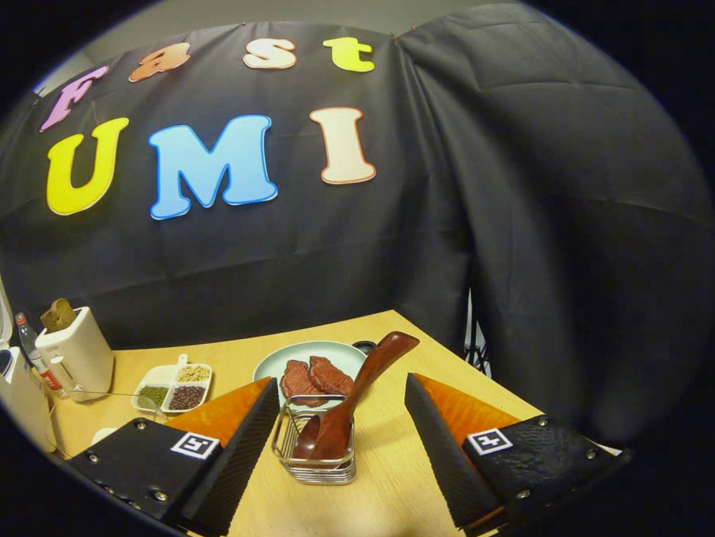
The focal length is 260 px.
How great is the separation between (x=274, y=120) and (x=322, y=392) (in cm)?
72.4

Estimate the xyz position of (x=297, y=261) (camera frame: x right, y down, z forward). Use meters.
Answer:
(-0.154, -0.021, 0.652)

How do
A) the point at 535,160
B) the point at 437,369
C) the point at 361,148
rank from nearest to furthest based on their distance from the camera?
the point at 437,369 → the point at 535,160 → the point at 361,148

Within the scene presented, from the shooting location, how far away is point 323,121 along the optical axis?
0.62 m

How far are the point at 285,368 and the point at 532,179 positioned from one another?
76.2 centimetres

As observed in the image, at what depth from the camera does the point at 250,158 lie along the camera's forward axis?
0.56m

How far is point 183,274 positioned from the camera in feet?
1.76

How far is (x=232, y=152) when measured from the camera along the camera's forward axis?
1.764ft

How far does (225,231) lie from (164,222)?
0.550 ft

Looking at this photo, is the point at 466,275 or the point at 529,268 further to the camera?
the point at 466,275

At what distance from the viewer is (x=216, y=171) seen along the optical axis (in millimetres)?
530

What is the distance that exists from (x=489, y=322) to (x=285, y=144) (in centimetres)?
79.8

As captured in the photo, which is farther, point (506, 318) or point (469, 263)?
point (469, 263)

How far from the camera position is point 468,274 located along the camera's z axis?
73.0cm

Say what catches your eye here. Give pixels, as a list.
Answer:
- chopstick holder [316, 448]

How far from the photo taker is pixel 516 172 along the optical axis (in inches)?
21.96

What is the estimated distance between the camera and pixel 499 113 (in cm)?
53.9

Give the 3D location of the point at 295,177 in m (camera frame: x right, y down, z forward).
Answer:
(-0.158, -0.269, 0.618)
